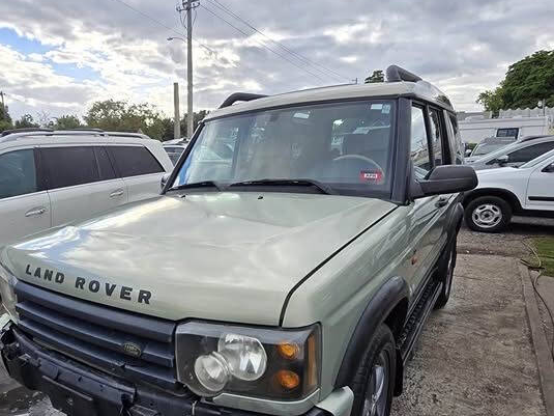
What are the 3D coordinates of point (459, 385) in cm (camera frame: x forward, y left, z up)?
(324, -127, -129)

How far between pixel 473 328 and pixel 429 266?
1.31m

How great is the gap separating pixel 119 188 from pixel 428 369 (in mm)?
3912

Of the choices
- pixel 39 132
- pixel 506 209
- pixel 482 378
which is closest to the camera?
pixel 482 378

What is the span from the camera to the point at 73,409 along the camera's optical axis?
162cm

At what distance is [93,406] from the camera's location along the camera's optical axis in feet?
5.01

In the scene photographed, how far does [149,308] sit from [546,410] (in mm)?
2836

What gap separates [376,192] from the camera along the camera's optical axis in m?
2.50

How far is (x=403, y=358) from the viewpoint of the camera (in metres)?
2.55

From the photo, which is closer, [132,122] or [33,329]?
[33,329]

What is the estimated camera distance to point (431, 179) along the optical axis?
2595 mm

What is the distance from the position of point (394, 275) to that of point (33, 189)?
395 cm

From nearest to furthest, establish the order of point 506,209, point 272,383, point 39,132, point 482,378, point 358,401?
point 272,383, point 358,401, point 482,378, point 39,132, point 506,209

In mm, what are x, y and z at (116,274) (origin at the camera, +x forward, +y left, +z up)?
(1567, 638, -261)

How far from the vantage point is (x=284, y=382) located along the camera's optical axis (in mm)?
1386

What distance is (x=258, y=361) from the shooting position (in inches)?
54.0

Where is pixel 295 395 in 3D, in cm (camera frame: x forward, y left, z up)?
(141, -6, -64)

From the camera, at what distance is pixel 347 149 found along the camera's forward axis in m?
2.72

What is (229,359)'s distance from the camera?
1.39 m

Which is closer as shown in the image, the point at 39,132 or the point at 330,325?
the point at 330,325

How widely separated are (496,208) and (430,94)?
6277 millimetres

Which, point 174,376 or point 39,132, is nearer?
point 174,376

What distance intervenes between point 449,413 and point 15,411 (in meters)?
2.87
